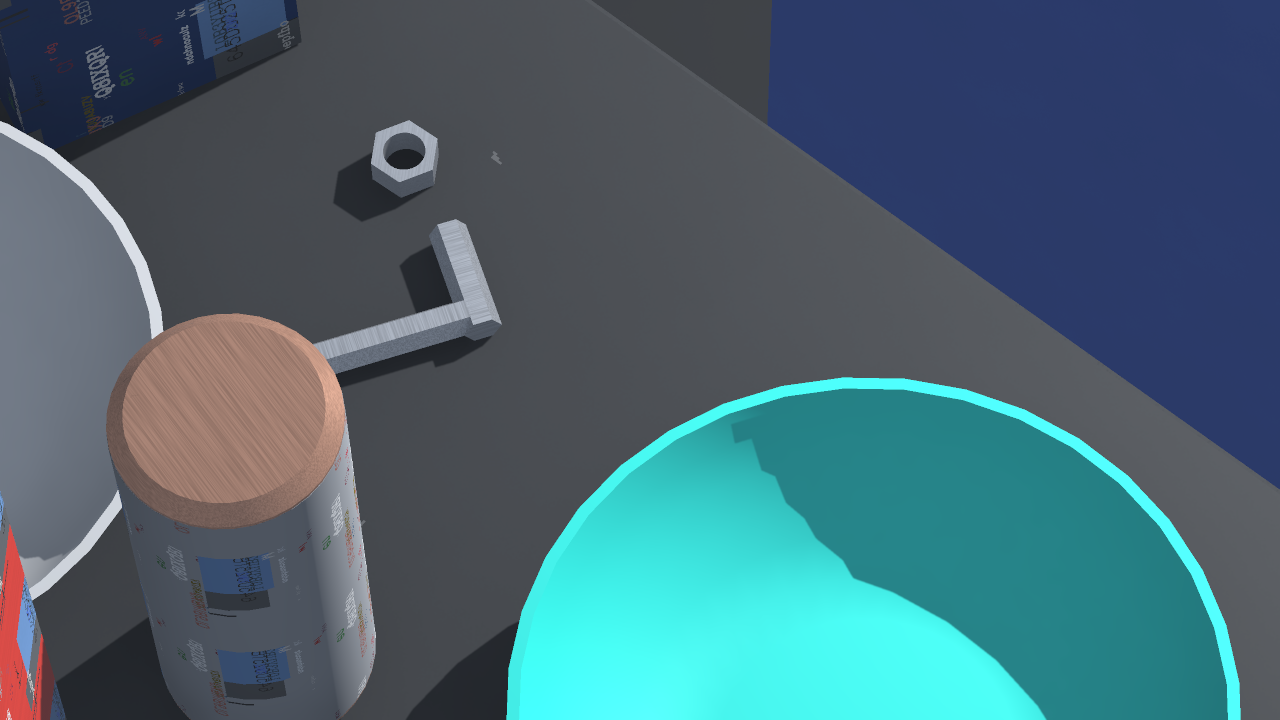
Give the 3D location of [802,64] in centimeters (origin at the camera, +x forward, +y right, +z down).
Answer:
(187.8, 6.4, -11.7)

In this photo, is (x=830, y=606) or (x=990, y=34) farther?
(x=990, y=34)

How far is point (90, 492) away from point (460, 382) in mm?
100

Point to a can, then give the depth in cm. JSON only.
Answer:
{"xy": [244, 520], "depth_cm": 104.1}

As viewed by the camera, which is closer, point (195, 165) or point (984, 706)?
point (984, 706)

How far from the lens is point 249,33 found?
4.039 ft

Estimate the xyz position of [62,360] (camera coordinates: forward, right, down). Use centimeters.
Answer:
(119.4, -14.5, 0.0)

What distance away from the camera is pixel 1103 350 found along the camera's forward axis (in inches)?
74.09

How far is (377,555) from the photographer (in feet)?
3.873

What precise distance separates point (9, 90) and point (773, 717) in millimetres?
254

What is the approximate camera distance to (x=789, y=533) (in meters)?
1.171

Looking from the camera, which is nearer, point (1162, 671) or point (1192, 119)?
point (1162, 671)

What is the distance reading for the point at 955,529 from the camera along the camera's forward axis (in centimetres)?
117.0

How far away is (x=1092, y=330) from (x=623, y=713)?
75.5 centimetres

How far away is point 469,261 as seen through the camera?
1.208 metres

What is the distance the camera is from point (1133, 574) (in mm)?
1151

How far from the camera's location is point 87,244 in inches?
46.84

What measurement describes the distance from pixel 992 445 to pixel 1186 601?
0.063 meters
